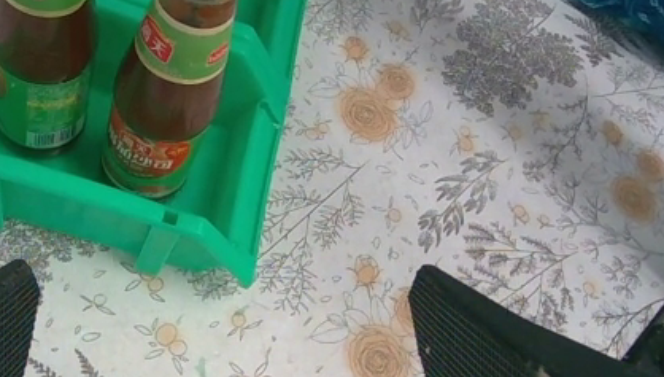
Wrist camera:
### Can you see whether the surface at (612, 201) or the surface at (483, 373) is farther from the camera?
the surface at (612, 201)

### Report the depth value at the surface at (320, 355). Round it. Don't use digits.
forty centimetres

### Estimate the distance between the camera and the surface at (212, 178). Round it. Don't use digits.
forty-two centimetres

### How far do you reckon the surface at (196, 83) is from the surface at (212, 178)? Round it. Don't use digits.
thirteen centimetres

### Checking: how far is the surface at (366, 182) from my camera right now? Round it. Don't use digits.
forty-seven centimetres

